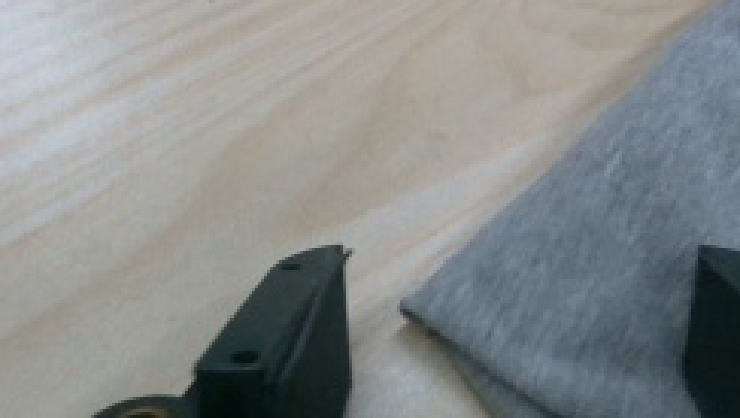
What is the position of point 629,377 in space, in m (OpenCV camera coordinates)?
(0.036, 0.023, 0.086)

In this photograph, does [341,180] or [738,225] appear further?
[341,180]

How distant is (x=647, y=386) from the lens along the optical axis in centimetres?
8.6

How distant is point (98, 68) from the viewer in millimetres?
152

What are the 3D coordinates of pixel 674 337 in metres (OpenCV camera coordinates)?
(0.043, 0.018, 0.088)

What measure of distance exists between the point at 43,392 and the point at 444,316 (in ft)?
0.217

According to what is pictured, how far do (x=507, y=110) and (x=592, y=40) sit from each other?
0.032 metres

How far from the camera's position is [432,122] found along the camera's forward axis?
142 millimetres

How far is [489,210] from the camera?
5.09 inches

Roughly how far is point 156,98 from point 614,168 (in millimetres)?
96

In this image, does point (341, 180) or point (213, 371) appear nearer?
point (213, 371)

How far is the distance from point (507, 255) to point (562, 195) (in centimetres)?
1.3

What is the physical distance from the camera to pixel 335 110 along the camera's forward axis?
0.145 m

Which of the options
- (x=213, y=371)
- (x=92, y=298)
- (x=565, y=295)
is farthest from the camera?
(x=92, y=298)

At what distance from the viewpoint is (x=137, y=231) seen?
129mm

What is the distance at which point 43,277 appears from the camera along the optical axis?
12.4cm

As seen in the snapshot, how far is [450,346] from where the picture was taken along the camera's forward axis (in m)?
0.108

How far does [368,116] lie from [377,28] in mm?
27

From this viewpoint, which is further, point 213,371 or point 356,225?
point 356,225

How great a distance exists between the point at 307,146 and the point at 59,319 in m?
0.055

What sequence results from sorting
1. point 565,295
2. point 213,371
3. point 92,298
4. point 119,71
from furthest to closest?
point 119,71
point 92,298
point 565,295
point 213,371

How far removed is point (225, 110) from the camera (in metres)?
0.145

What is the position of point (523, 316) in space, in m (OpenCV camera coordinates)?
(0.022, 0.015, 0.091)
